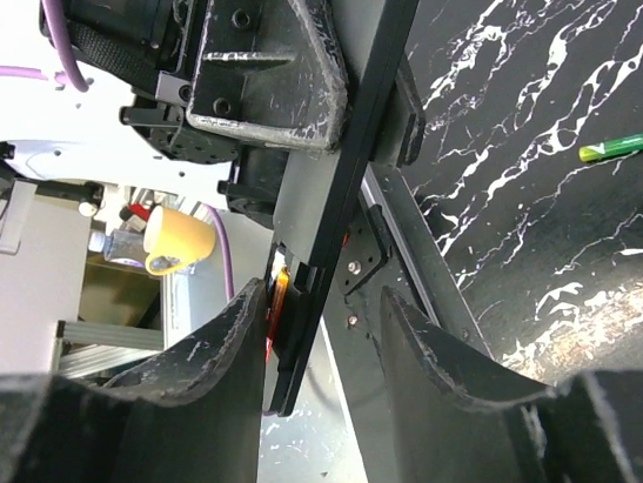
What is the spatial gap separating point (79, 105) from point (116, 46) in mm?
116

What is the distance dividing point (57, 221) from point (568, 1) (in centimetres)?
268.7

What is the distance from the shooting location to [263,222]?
0.465 meters

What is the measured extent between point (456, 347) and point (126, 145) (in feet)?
1.159

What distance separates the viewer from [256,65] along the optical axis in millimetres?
144

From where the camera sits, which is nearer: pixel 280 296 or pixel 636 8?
pixel 280 296

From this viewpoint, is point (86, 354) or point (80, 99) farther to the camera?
point (86, 354)

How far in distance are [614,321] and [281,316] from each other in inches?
10.16

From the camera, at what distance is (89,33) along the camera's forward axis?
0.220 metres

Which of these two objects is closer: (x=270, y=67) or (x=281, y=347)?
(x=281, y=347)

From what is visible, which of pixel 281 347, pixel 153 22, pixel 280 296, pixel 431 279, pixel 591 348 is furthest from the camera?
pixel 431 279

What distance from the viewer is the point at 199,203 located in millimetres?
942

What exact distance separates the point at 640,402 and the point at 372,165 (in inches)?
20.00

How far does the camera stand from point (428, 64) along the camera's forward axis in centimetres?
48.2

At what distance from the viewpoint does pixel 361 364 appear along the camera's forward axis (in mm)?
448

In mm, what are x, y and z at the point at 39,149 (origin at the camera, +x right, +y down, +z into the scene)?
(-245, -80, 404)

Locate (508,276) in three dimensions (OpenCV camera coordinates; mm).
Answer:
(144, 27, 349)

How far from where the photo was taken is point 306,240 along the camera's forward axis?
0.419 ft

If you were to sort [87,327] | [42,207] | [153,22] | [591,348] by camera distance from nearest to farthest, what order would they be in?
[153,22]
[591,348]
[87,327]
[42,207]

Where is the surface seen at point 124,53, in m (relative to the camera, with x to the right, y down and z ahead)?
(-0.097, -0.093, 0.228)

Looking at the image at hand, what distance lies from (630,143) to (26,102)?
0.410m

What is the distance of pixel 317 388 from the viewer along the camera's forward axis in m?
0.497

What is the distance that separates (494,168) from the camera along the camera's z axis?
0.383m
